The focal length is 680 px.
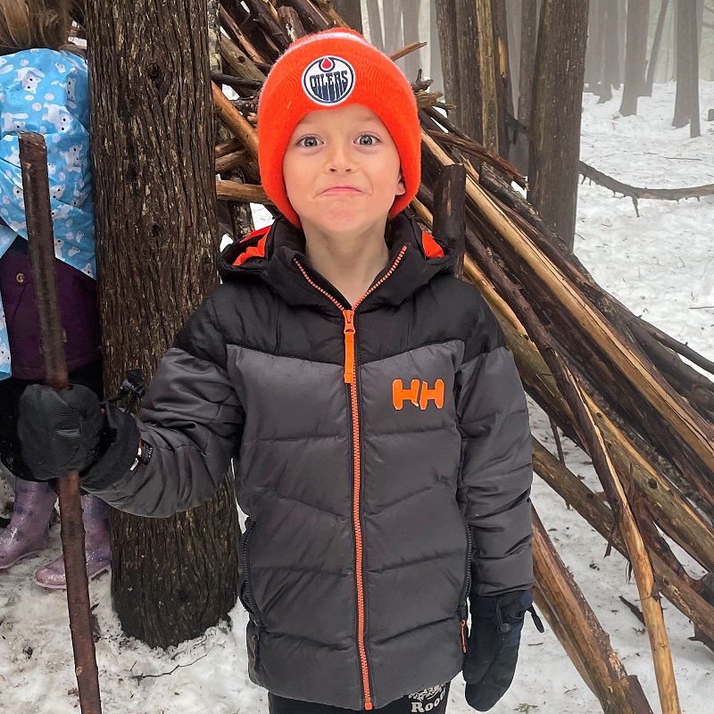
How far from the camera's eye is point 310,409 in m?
1.43

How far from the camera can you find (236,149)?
8.82ft

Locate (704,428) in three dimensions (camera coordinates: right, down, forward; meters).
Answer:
(1.47, 0.30, 2.88)

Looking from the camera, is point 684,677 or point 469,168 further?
point 469,168

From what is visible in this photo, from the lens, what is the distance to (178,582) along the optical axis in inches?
99.9

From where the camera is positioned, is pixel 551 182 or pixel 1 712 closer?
pixel 1 712

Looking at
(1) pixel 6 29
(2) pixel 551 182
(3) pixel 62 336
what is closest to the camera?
(3) pixel 62 336

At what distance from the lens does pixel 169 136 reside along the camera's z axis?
2.09m

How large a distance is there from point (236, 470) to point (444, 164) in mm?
1606

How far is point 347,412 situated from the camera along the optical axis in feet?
4.70

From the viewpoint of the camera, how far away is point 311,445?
144 cm

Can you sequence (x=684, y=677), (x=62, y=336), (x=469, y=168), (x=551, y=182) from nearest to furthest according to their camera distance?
(x=62, y=336)
(x=684, y=677)
(x=469, y=168)
(x=551, y=182)

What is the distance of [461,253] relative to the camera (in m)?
2.47

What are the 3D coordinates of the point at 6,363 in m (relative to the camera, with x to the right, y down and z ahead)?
(-1.15, 0.02, 2.25)

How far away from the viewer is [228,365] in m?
1.44

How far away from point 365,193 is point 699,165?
538 inches

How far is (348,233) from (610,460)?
1.81 metres

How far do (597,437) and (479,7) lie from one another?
9.66 ft

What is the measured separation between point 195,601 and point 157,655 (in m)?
0.24

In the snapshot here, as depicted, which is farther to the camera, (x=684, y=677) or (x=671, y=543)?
(x=671, y=543)

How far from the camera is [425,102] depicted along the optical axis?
2754 millimetres

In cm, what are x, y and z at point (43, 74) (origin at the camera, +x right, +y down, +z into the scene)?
(-95, -86, 208)

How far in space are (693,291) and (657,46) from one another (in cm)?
1907
